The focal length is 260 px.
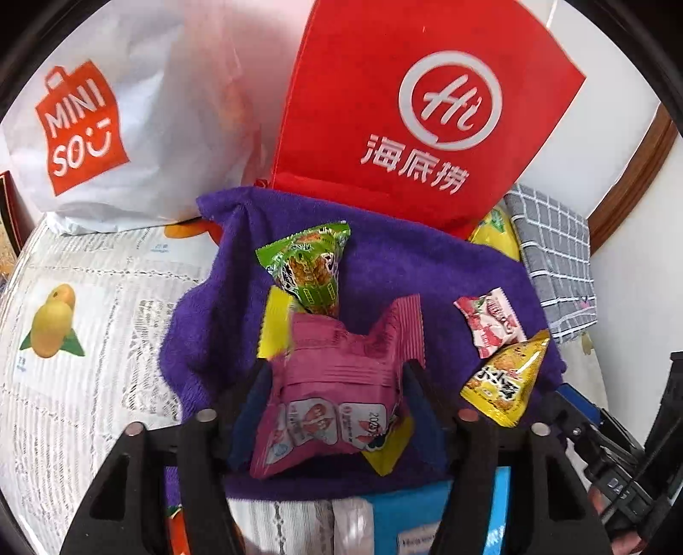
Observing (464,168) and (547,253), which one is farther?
(547,253)

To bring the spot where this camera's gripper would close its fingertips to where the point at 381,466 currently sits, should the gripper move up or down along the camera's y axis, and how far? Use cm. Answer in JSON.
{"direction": "down", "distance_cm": 4.9}

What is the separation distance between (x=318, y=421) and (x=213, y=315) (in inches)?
3.12

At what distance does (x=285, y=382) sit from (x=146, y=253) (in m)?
0.166

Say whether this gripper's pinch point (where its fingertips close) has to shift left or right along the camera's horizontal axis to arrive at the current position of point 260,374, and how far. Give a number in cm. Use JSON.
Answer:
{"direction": "left", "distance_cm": 2.9}

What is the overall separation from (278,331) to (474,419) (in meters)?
0.093

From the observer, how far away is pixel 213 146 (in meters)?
0.153

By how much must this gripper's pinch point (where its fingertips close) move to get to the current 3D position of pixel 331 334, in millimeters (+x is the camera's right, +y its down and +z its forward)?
(-2, -18, -15)

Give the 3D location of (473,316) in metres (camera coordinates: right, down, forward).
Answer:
(0.129, 0.019, 0.224)

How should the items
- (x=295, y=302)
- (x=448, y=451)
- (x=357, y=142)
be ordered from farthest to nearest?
1. (x=357, y=142)
2. (x=295, y=302)
3. (x=448, y=451)

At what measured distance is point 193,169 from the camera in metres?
0.155

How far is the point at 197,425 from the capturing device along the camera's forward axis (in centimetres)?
6.6

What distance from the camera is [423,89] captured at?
132 millimetres

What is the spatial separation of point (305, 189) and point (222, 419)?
0.188 meters

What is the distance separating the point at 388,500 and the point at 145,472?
0.315ft

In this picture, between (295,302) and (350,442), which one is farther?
(295,302)

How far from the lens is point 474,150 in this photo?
0.172m

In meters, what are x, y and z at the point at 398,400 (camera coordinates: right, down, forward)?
(0.027, 0.045, 0.107)

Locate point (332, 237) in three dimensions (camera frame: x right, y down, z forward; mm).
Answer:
(-3, -41, 178)

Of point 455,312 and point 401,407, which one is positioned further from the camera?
point 455,312

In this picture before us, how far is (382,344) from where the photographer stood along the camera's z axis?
0.385 feet

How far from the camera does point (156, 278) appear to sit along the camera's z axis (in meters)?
0.163

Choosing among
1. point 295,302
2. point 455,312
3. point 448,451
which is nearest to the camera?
point 448,451

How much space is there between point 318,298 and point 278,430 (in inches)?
3.04

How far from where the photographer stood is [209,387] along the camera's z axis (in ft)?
0.365

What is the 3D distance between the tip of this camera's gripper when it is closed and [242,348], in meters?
0.064

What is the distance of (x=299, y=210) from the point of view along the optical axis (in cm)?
20.5
